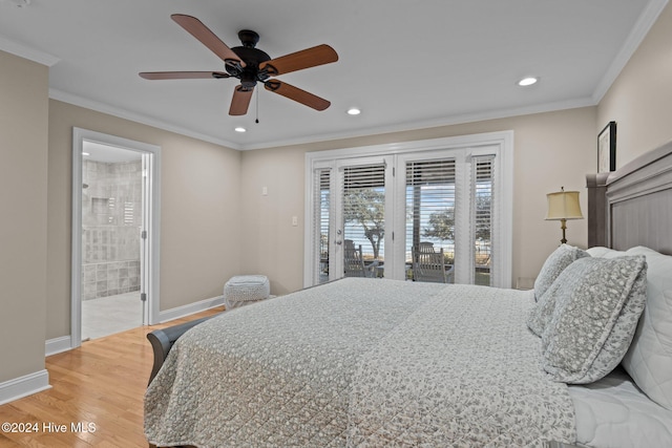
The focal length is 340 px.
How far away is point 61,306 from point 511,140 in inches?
186

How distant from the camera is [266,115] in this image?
151 inches

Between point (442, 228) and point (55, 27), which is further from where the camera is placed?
point (442, 228)

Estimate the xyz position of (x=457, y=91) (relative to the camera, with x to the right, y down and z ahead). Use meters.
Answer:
(1.10, -1.20, 3.13)

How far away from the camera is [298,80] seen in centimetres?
286

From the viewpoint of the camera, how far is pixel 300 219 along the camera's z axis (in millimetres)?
4840

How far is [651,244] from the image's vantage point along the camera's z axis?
1668 millimetres

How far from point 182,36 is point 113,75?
3.34ft

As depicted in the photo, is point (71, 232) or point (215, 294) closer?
point (71, 232)

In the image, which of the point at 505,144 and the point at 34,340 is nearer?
the point at 34,340

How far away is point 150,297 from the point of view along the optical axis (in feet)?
13.2

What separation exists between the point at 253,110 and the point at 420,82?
174cm

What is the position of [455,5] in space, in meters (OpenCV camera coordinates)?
(0.66, -1.21, 1.91)

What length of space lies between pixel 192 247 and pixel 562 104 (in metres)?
4.52

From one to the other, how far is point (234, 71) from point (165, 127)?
8.06 feet

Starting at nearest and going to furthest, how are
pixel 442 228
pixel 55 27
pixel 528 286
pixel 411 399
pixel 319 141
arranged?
pixel 411 399
pixel 55 27
pixel 528 286
pixel 442 228
pixel 319 141

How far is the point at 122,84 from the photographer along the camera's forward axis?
2988mm

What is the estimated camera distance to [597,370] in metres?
1.05

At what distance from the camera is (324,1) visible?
1.88 m

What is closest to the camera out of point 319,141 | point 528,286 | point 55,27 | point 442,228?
point 55,27

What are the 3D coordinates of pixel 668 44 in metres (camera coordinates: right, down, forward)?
(1.73, -0.94, 1.79)

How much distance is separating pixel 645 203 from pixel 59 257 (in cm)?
443

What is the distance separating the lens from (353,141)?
14.7 ft
